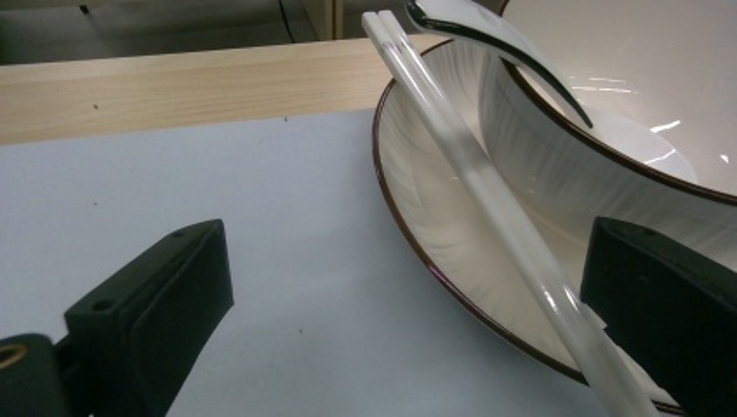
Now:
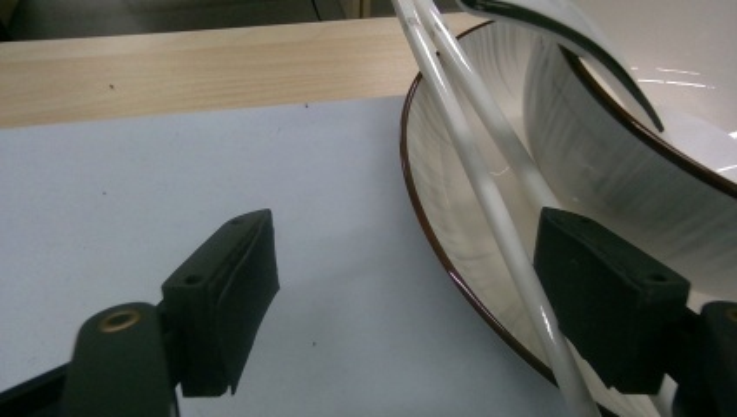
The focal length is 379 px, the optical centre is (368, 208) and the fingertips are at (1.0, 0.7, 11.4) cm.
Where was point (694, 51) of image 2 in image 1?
[619, 62]
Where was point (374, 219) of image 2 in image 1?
[351, 219]
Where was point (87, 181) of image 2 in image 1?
[78, 193]
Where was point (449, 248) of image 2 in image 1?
[422, 238]
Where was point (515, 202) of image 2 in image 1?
[484, 195]
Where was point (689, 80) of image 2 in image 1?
[617, 87]
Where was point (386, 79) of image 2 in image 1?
[358, 94]
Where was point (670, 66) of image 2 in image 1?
[599, 76]
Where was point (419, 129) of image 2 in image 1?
[390, 135]
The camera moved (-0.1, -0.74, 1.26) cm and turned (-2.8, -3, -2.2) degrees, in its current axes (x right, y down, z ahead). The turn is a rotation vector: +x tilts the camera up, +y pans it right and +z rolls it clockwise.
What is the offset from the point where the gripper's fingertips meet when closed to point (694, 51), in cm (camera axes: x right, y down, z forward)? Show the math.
In image 1: (619, 62)
Lens distortion: small
Corrected for the turn = (619, 62) rotated by (2.8, 3, 2.2) degrees = (660, 45)
Shift in x = 660 − 694 = -34 px
Pixels from centre = 660 − 368 = 292 px
Depth = (focal length × move right − pixels from centre × move ahead) / shift = (379 × (-0.1) − 292 × 1.26) / (-34) = (-37.9 − 367.92) / (-34) = -405.82 / (-34) = 11.9 cm
Right of the camera = (x − centre x) × depth / focal length = (694 − 368) × 11.9 / 379 = 10.2 cm
Down from the camera = (y − centre y) × depth / focal length = (51 − 208) × 11.9 / 379 = -4.9 cm
From the fingertips = (right, down, depth) − fingertips = (10.2, -4.9, 11.9) − (1.0, 0.7, 11.4) = (9.2, -5.6, 0.5) cm
Between the fingers? no
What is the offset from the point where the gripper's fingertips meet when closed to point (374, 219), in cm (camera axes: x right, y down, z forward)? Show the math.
In image 1: (351, 219)
Lens distortion: small
Corrected for the turn = (351, 219) rotated by (2.8, 3, 2.2) degrees = (371, 200)
Shift in y = 200 − 219 = -19 px
Pixels from centre = 200 − 208 = -8 px
Depth = (focal length × move down − pixels from centre × move ahead) / shift = (379 × (-0.74) − (-8) × 1.26) / (-19) = (-280.46 − (-10.08)) / (-19) = -270.38 / (-19) = 14.2 cm
Right of the camera = (x − centre x) × depth / focal length = (374 − 368) × 14.2 / 379 = 0.2 cm
Down from the camera = (y − centre y) × depth / focal length = (219 − 208) × 14.2 / 379 = 0.4 cm
From the fingertips = (right, down, depth) − fingertips = (0.2, 0.4, 14.2) − (1.0, 0.7, 11.4) = (-0.8, -0.3, 2.8) cm
Between the fingers? no
